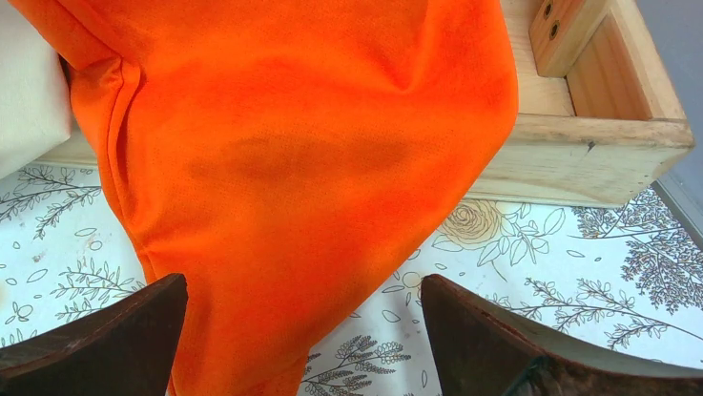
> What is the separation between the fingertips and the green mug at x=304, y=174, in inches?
No green mug in view, so I can't say.
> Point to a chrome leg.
This image doesn't seem to have a chrome leg in it.
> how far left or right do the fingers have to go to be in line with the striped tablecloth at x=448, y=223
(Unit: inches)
I don't see a striped tablecloth.
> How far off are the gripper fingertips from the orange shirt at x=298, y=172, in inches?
2.6 in
